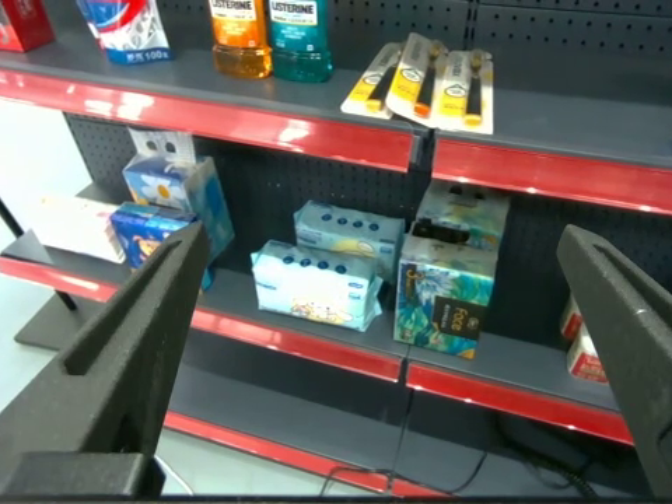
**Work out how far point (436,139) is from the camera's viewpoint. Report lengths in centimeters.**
47.3 centimeters

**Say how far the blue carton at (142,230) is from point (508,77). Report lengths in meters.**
0.608 meters

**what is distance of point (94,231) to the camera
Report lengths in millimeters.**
876 millimeters

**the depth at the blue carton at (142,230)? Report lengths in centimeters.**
77.4 centimeters

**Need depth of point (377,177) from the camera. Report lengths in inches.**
33.5 inches

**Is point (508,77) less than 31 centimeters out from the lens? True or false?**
False

